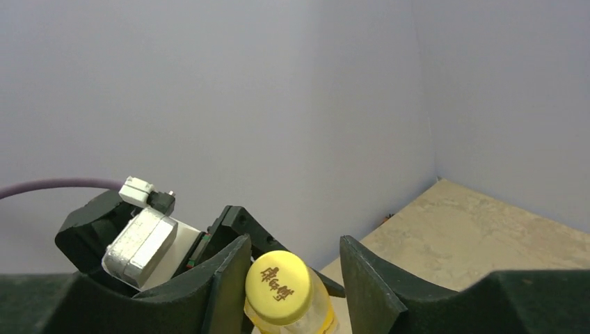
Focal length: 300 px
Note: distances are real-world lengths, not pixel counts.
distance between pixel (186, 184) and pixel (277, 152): 204 mm
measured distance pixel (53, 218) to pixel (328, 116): 570 mm
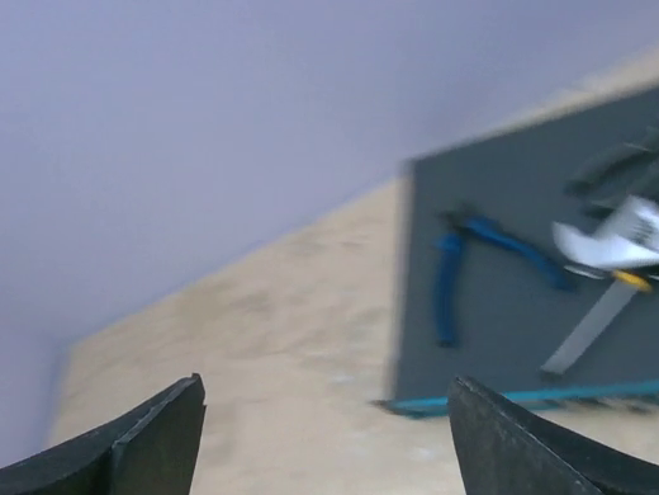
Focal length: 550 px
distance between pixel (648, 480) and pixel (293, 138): 610 mm
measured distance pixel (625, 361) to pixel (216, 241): 544 mm
